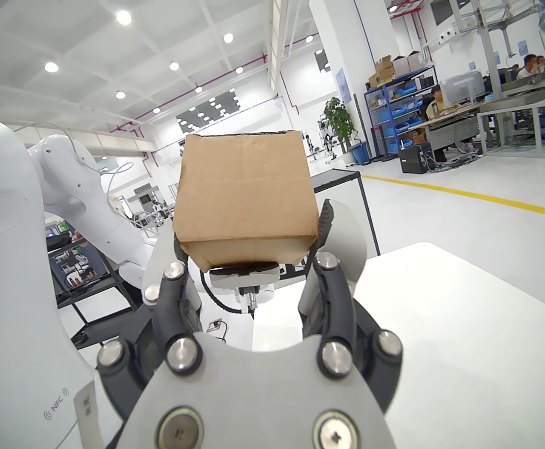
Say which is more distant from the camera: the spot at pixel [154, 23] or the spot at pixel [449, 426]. Probably the spot at pixel [154, 23].
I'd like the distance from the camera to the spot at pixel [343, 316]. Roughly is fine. It's roughly 3 in from the lens.
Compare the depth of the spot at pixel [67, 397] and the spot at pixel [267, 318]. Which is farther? Farther: the spot at pixel [267, 318]
